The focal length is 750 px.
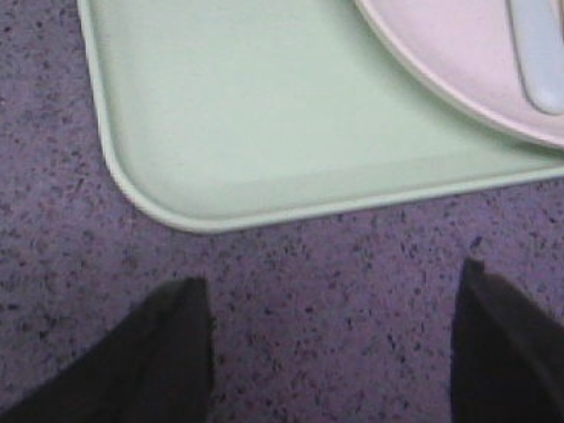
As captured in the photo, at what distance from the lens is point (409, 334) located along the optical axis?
0.843ft

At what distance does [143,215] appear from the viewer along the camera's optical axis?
0.253 m

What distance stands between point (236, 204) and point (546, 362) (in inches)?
6.99

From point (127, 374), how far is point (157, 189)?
0.552ft

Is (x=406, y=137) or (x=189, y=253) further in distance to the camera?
(x=406, y=137)

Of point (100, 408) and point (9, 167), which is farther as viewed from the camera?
point (9, 167)

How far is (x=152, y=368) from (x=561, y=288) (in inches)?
8.57

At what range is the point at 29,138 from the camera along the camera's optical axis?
254 mm

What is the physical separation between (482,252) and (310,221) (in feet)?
0.214

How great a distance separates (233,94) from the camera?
274 mm

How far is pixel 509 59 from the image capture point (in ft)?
0.981

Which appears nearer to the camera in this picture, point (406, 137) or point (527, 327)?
point (527, 327)

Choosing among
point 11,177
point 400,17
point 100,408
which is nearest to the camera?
point 100,408

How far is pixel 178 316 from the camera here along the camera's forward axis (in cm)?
10.6

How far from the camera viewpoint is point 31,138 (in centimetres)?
25.4

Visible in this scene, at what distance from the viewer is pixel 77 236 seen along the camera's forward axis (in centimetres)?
24.6

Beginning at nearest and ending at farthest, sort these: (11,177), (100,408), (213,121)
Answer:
(100,408) < (11,177) < (213,121)

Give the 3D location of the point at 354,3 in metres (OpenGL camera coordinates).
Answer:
(0.030, 0.085, -0.300)

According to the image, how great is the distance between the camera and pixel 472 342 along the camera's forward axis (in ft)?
0.355

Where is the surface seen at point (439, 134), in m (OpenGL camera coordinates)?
(0.061, 0.030, -0.286)

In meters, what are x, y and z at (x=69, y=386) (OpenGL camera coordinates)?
(-0.023, -0.019, -0.087)

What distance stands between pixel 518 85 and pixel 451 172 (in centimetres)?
5.1

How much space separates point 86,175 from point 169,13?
0.072 m
